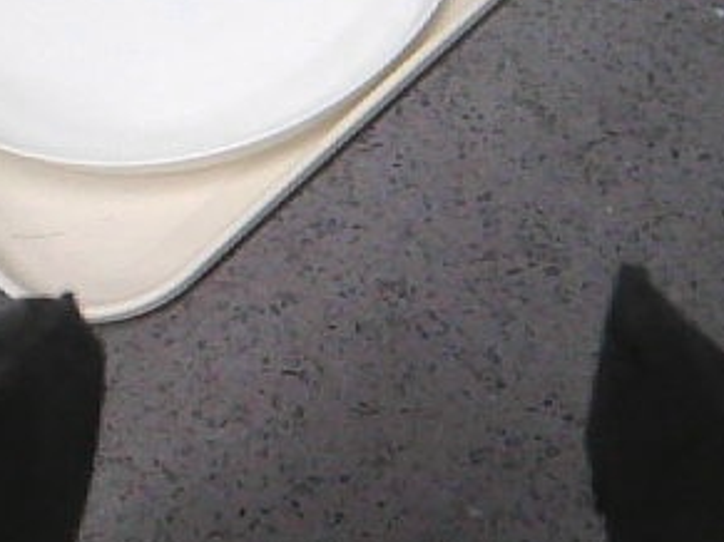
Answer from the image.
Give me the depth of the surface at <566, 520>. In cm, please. 28.6
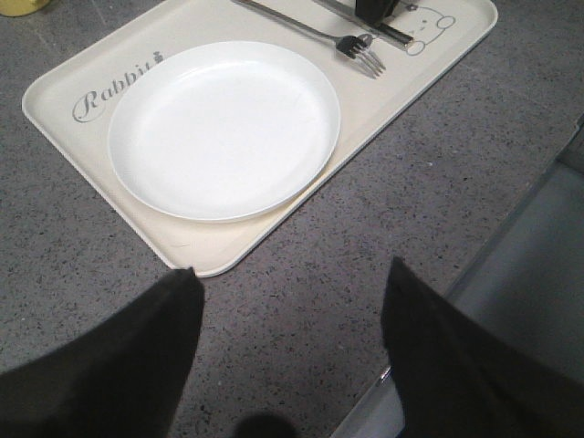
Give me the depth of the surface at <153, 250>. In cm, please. 30.8
